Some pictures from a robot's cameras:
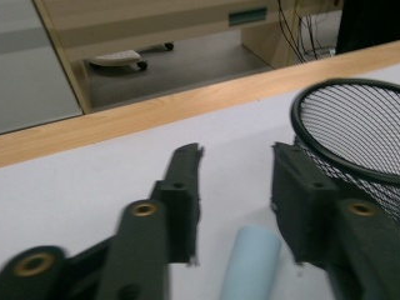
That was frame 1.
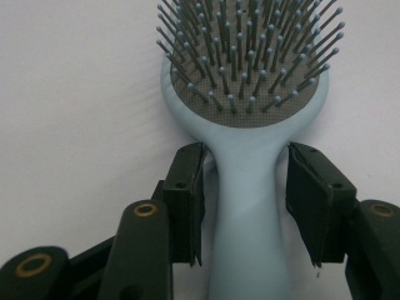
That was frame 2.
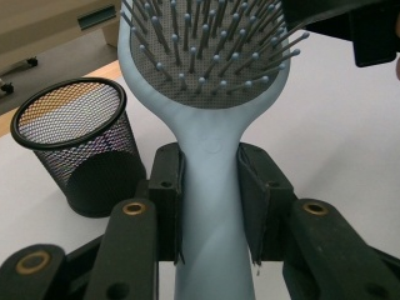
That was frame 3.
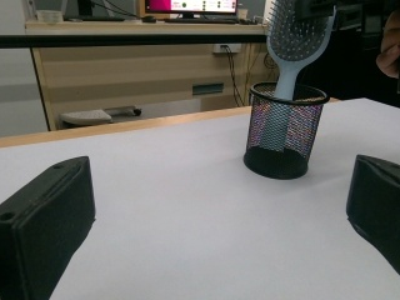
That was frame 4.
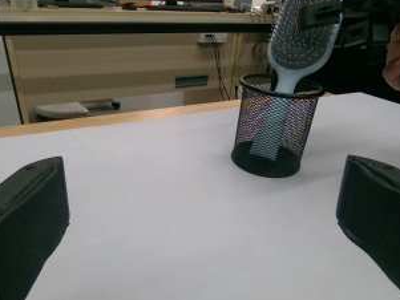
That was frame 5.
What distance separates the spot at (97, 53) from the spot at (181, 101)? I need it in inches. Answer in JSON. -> {"value_in": 42.5}
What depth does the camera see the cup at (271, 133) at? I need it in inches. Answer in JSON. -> {"value_in": 12.2}
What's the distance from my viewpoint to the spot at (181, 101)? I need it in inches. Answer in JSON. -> {"value_in": 92.4}
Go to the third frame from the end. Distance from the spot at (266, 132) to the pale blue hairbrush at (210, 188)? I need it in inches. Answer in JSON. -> {"value_in": 9.6}
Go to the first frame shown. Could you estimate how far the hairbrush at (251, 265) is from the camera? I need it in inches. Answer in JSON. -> {"value_in": 6.5}
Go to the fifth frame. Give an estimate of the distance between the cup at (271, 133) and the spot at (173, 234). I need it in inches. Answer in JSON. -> {"value_in": 5.9}
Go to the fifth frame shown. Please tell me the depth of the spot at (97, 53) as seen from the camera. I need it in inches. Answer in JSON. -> {"value_in": 52.0}
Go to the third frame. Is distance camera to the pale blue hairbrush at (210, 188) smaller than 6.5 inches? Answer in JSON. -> {"value": true}
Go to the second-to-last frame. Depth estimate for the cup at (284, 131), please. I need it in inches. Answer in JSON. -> {"value_in": 11.9}
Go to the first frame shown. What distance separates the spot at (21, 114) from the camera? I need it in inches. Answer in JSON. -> {"value_in": 47.8}
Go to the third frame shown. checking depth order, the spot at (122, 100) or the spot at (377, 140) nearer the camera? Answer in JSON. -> {"value": "spot at (122, 100)"}
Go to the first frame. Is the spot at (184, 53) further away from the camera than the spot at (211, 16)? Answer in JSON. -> {"value": true}
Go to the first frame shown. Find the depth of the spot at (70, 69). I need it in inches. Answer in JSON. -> {"value_in": 46.9}
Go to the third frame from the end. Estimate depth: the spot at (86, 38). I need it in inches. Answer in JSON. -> {"value_in": 81.3}
